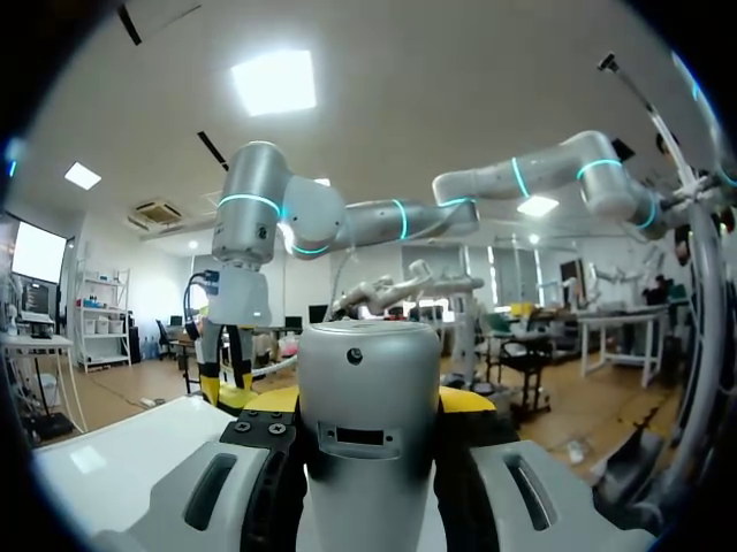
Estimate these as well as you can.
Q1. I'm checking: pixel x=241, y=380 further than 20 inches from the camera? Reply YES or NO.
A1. NO.

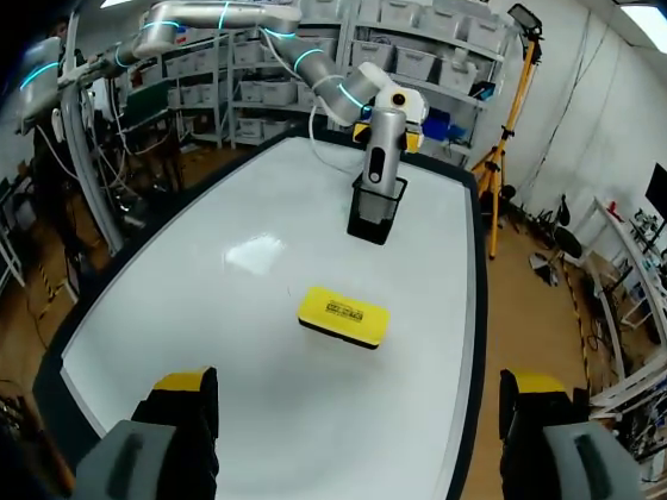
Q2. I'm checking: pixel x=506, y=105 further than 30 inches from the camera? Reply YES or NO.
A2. YES.

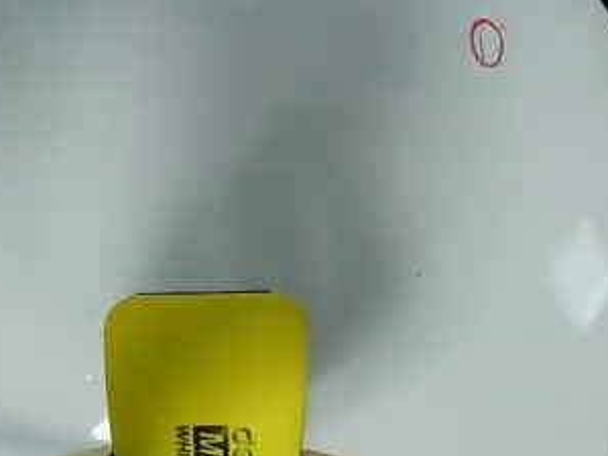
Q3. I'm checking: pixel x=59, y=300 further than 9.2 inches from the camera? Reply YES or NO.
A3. NO.

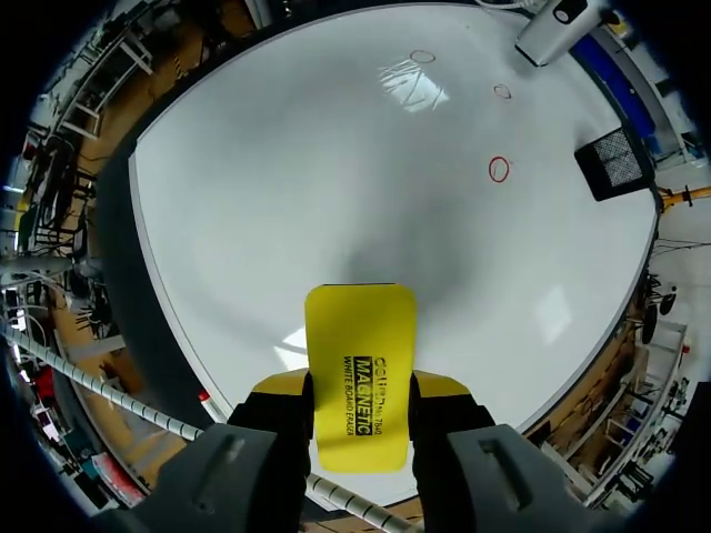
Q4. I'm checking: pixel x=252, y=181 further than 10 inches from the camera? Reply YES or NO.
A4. NO.

